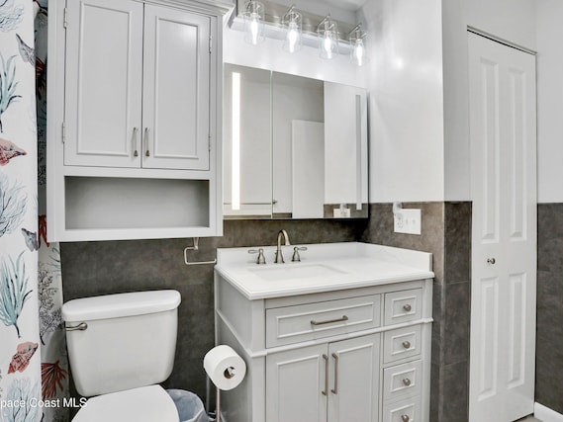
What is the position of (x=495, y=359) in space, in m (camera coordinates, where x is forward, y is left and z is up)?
(1.68, -1.14, -0.80)

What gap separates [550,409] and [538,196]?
120 centimetres

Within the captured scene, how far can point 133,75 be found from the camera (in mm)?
1298

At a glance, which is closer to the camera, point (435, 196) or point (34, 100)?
point (34, 100)

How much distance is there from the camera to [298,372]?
4.10 feet

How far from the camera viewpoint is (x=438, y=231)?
1529 millimetres

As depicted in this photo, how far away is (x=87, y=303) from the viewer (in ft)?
4.24

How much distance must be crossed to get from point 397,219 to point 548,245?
2.83 ft

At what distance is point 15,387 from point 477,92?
7.37ft

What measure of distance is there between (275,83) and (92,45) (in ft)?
3.05

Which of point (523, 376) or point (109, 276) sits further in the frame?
point (523, 376)

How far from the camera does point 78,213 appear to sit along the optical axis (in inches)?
55.9

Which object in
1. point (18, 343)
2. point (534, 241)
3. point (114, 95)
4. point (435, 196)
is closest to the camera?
point (18, 343)

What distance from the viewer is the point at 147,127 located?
1.33 metres

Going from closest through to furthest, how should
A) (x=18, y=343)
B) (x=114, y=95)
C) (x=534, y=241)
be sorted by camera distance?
(x=18, y=343)
(x=114, y=95)
(x=534, y=241)

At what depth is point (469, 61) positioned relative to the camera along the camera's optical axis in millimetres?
1569

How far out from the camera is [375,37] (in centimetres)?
192

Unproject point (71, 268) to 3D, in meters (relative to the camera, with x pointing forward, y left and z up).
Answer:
(1.42, 1.01, -0.28)

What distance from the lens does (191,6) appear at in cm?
139

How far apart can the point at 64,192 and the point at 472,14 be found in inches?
84.1

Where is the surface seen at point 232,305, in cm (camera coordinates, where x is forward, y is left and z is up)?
(144, 24, -45)

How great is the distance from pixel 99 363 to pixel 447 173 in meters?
1.80

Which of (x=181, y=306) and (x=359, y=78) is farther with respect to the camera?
(x=359, y=78)
